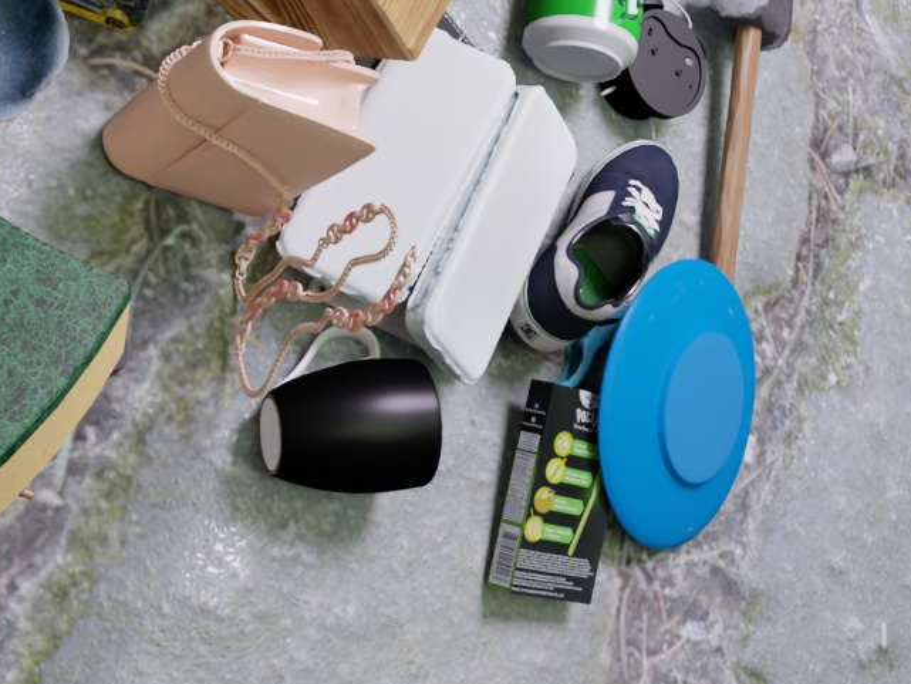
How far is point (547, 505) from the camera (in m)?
0.928
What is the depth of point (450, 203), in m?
0.841
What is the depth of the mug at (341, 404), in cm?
84.0
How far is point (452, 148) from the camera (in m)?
0.924
